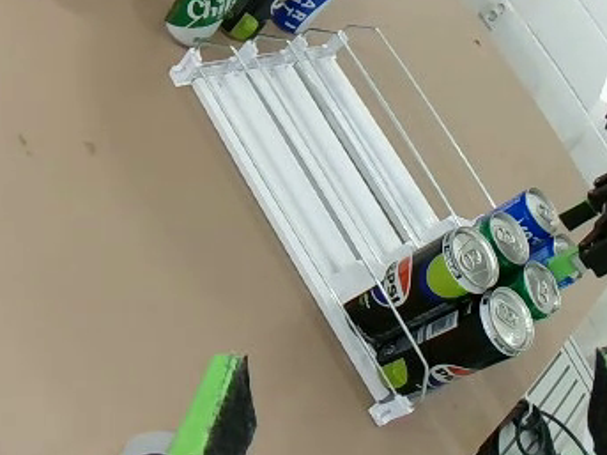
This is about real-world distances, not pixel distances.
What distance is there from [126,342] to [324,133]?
0.320 meters

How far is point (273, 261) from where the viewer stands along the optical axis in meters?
0.563

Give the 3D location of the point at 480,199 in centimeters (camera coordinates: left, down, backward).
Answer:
(-22.7, -3.4, -80.4)

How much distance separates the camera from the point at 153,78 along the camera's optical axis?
569mm

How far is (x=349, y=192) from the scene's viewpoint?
25.57 inches

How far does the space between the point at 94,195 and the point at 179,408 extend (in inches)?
6.88

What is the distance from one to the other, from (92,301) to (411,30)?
642 millimetres

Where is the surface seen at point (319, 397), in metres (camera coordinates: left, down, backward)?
(-0.013, 0.143, -0.529)

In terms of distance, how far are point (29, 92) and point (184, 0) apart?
0.588 feet

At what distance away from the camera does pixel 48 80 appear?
50.1 centimetres

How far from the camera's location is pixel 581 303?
0.848m

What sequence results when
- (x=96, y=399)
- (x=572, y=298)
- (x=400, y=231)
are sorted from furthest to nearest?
(x=572, y=298), (x=400, y=231), (x=96, y=399)

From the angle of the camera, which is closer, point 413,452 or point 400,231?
point 413,452

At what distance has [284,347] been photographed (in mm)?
531

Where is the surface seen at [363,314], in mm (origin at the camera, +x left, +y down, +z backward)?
(-51, 74, -542)

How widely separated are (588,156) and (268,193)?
1697mm

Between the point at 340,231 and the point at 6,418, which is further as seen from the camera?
the point at 340,231

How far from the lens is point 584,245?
0.537 meters

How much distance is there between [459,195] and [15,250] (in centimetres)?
53.5

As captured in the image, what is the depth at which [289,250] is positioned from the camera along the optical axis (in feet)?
1.878

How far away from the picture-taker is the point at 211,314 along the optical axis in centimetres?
50.2

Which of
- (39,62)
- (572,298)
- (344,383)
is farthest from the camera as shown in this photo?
(572,298)

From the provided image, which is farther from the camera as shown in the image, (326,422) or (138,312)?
(326,422)
